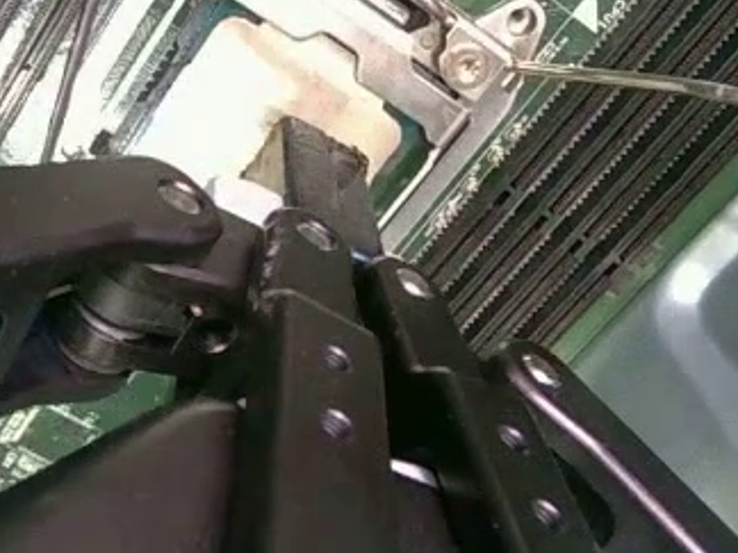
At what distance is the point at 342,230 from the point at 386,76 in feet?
0.15

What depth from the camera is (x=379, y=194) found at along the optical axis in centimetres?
19.0

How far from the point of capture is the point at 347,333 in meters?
0.10

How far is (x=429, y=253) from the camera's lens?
20.1cm

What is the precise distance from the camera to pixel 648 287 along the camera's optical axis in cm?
21.5

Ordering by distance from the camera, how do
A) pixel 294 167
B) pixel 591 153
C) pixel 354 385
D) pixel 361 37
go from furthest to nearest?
pixel 591 153
pixel 361 37
pixel 294 167
pixel 354 385

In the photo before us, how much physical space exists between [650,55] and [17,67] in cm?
12.6

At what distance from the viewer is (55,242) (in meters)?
0.09

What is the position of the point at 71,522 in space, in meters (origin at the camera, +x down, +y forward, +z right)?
(0.019, 0.066, -0.022)

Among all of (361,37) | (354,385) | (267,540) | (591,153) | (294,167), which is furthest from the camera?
(591,153)

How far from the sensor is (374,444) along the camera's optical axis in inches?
3.35

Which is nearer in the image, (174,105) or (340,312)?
(340,312)

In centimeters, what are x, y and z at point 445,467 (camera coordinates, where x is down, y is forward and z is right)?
(2.0, 9.7, 0.8)

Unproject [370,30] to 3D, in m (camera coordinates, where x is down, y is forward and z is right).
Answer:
(-0.047, 0.170, 0.000)

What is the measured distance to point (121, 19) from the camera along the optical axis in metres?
0.17

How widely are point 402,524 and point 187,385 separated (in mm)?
37

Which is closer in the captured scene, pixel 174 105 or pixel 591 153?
pixel 174 105

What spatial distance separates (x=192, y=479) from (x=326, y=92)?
4.36 inches

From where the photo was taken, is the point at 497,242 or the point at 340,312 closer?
the point at 340,312

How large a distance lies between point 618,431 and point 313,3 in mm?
94

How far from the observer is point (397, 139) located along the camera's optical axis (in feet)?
0.59

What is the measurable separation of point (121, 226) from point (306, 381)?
0.03 meters

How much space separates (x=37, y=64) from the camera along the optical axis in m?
0.17
